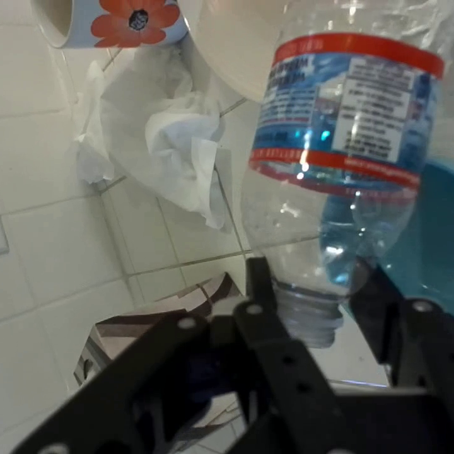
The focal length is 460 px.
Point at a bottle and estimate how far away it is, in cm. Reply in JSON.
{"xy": [343, 130], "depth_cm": 13.6}
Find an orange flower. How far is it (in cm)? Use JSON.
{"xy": [128, 27], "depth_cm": 33.1}
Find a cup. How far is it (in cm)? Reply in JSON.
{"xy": [81, 23], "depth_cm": 31.0}
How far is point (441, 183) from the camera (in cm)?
21.5
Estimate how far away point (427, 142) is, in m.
0.146
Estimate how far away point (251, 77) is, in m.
0.292
